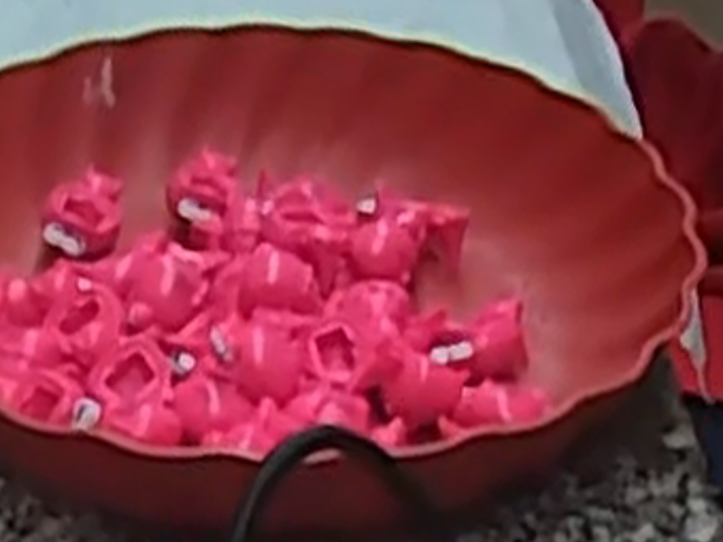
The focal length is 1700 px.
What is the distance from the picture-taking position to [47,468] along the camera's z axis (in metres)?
0.43

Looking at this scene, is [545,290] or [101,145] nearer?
[545,290]

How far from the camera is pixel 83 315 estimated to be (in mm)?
520

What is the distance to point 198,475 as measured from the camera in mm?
417

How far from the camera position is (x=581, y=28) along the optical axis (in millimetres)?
817

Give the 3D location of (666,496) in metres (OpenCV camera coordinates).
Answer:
(0.085, 0.063, 0.485)

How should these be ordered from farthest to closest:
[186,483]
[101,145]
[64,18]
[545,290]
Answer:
1. [64,18]
2. [101,145]
3. [545,290]
4. [186,483]

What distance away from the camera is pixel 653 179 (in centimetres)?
54.9

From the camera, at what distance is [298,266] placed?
518 mm

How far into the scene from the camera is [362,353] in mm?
501

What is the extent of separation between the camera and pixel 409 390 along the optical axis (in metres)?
0.49

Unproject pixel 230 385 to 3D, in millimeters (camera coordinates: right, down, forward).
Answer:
(-37, 32, 475)

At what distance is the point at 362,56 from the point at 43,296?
0.17 metres

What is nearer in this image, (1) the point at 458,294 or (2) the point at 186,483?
(2) the point at 186,483

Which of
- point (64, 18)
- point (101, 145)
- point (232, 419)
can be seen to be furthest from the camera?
point (64, 18)

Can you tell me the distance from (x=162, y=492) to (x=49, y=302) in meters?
0.11

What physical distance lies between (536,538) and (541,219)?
141 millimetres

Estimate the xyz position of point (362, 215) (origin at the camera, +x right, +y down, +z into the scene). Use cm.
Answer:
(0.0, -1.8, 57.1)

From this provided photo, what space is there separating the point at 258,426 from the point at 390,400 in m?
0.05

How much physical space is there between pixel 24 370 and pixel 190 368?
0.05m

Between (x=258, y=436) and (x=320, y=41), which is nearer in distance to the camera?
(x=258, y=436)

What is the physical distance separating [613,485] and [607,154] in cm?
12.6

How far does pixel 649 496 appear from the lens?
0.48m
